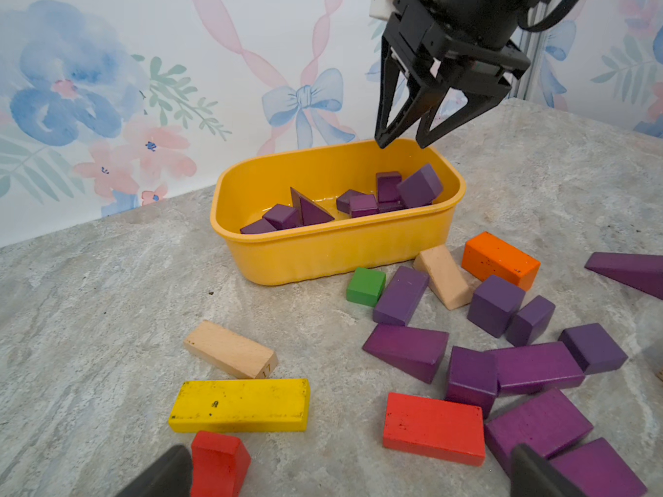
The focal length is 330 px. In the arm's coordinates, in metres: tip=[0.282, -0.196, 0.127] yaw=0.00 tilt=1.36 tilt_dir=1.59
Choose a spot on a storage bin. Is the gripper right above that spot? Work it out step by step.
Storage bin: at (335, 251)
Spot straight below the gripper: below the image
Gap right in the image ~ -0.021 m
Gap up in the image ~ 0.200 m
Image right, in the arm's axes = (cos(yaw), sin(yaw)) = (cos(0.00), sin(0.00)) = (1.000, 0.000)
Image up, in the arm's axes = (-sin(yaw), cos(yaw)) = (0.000, 1.000)
Move = gap right * image right + gap up * image up = -0.021 * (1.000, 0.000) + 0.200 * (0.000, 1.000) = (-0.021, 0.200) m
Goal = tip + move = (0.282, -0.196) + (-0.021, 0.200) = (0.261, 0.004) m
Length of the move = sqrt((-0.021)**2 + 0.200**2) = 0.201 m
Lined up (within 0.02 m)? 0.201 >= 0.02, so no
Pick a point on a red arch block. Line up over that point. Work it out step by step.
Red arch block: at (215, 479)
Spot straight below the gripper: below the image
Gap right in the image ~ -0.086 m
Gap up in the image ~ 0.033 m
Image right, in the arm's axes = (cos(yaw), sin(yaw)) = (cos(0.00), sin(0.00)) = (1.000, 0.000)
Image up, in the arm's axes = (-sin(yaw), cos(yaw)) = (0.000, 1.000)
Move = gap right * image right + gap up * image up = -0.086 * (1.000, 0.000) + 0.033 * (0.000, 1.000) = (-0.086, 0.033) m
Goal = tip + move = (0.282, -0.196) + (-0.086, 0.033) = (0.196, -0.163) m
Length of the move = sqrt((-0.086)**2 + 0.033**2) = 0.092 m
Lined up to begin with (within 0.02 m)? 0.092 >= 0.02, so no
